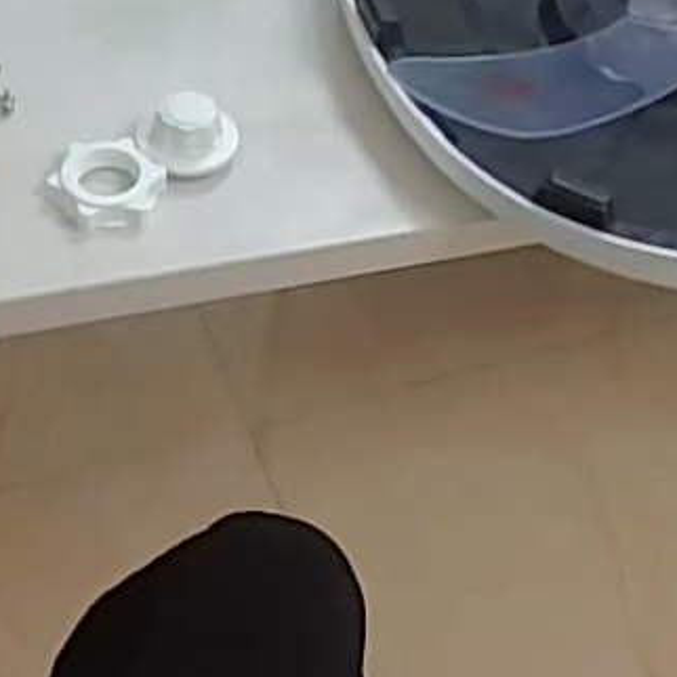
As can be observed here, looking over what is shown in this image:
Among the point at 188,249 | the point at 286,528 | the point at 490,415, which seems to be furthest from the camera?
the point at 490,415

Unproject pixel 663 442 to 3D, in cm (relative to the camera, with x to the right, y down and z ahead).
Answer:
(39.3, 12.2, 155.7)

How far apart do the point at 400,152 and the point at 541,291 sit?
0.983m

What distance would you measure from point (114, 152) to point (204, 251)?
0.229ft

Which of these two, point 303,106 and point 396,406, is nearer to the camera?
point 303,106

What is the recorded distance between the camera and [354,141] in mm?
629

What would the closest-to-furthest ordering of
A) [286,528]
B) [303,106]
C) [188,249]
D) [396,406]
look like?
[188,249]
[303,106]
[286,528]
[396,406]

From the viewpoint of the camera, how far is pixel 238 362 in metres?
1.508

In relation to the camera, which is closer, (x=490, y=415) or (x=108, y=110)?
(x=108, y=110)

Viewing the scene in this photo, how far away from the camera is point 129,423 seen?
1431 millimetres

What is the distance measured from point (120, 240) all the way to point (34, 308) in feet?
0.170

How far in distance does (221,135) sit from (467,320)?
99.7cm

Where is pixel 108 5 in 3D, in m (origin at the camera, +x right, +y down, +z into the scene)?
(-0.134, -0.194, 0.679)

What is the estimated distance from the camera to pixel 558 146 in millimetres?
570

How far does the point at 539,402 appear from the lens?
1.560 meters

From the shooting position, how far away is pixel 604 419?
1558mm

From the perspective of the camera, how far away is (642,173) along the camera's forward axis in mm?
607

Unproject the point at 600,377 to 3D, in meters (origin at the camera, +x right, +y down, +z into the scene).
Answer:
(0.324, 0.045, 1.573)

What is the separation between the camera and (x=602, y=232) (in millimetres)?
559

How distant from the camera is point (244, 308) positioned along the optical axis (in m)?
1.535

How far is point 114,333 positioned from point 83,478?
18.8 centimetres

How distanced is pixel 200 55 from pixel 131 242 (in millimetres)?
151

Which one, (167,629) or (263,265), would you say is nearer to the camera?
(263,265)
